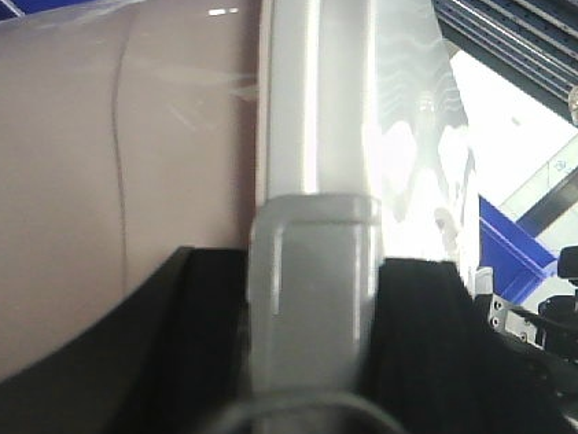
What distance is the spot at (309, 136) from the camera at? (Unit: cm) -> Maybe 10.5 centimetres.
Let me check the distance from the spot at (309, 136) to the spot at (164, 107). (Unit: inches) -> roughly 1.5 inches
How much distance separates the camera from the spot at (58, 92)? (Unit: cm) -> I'd say 14.8 centimetres.
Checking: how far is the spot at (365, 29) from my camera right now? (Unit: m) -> That's 0.115 metres.
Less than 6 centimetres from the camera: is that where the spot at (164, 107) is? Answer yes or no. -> no
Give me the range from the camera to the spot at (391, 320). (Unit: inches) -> I'd say 3.7 inches.
